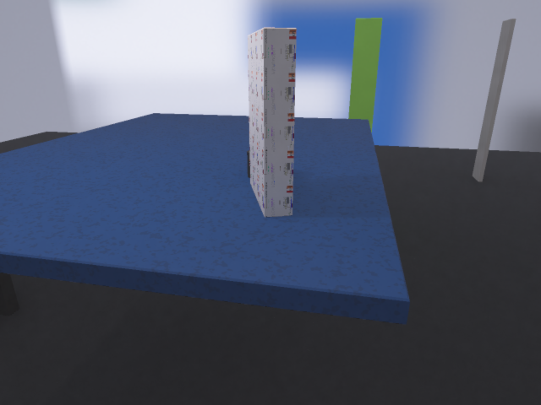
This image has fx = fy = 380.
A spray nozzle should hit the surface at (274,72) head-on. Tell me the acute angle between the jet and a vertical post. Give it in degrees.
90
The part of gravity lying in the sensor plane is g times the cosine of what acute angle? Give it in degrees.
21
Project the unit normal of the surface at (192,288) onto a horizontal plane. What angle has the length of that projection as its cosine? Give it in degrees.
0
